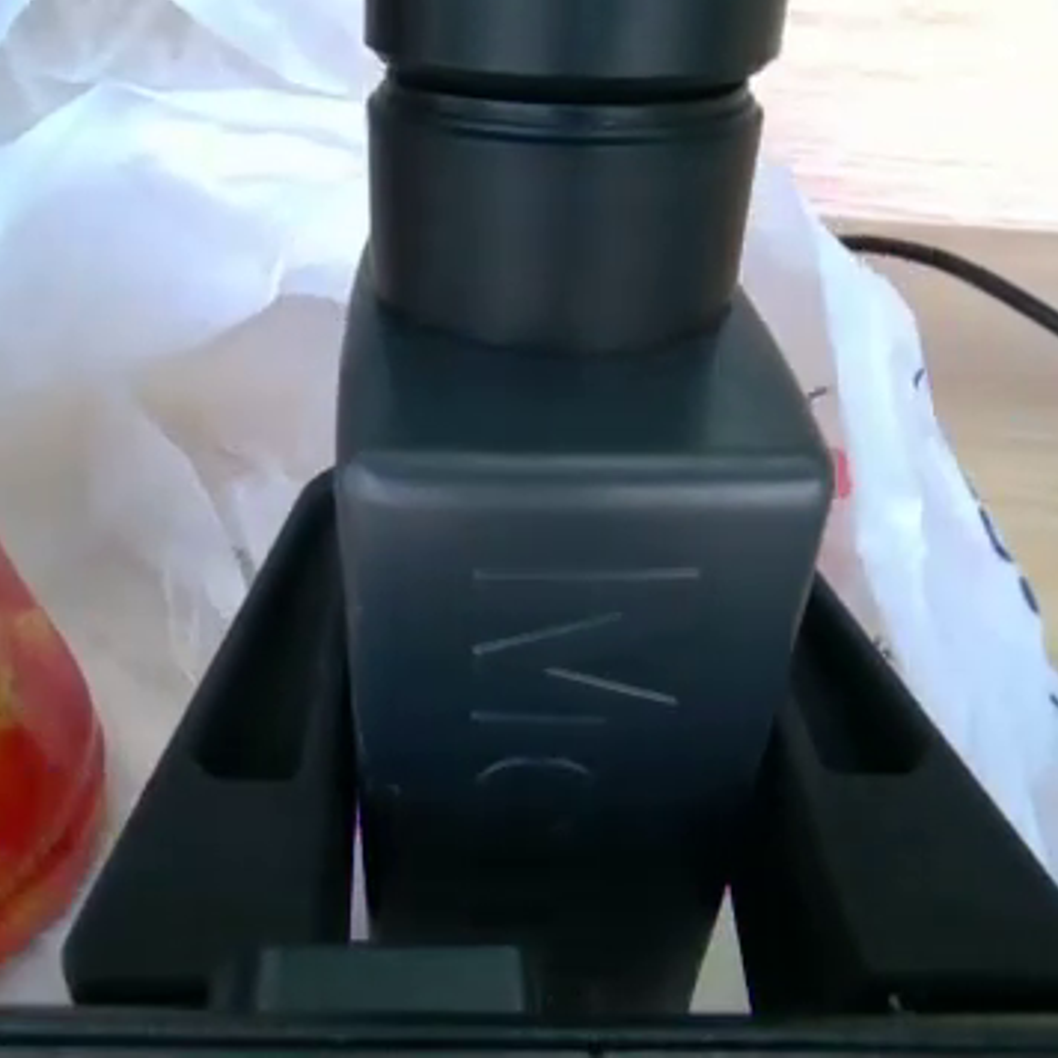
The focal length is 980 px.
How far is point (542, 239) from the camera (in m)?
0.069
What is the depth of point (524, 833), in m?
0.086
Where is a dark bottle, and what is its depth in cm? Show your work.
Position in the image: (586, 476)
Opposite edges: (340, 500), (827, 500)
Span in pixels = 827 − 340 = 487 px
Real span ≈ 3.3 cm
Distance = focal length × real span ÷ span in pixels = 980 × 3.3 ÷ 487 = 6.6 cm
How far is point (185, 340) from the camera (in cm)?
21.9
